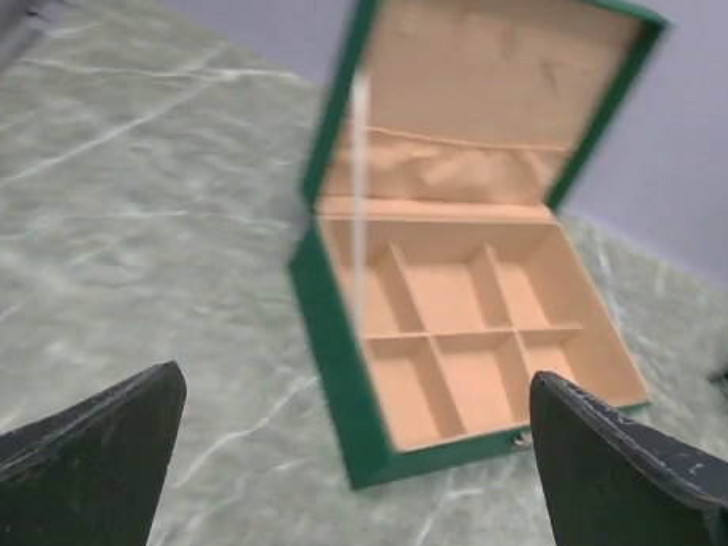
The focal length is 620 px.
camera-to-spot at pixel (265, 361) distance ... 41 cm.
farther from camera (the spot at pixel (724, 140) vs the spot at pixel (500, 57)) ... The spot at pixel (724, 140).
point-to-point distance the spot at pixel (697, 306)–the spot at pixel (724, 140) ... 18 cm.
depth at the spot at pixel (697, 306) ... 65 cm.
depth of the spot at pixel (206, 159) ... 49 cm.
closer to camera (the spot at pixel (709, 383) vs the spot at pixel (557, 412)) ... The spot at pixel (557, 412).
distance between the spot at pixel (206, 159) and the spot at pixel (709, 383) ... 51 cm.
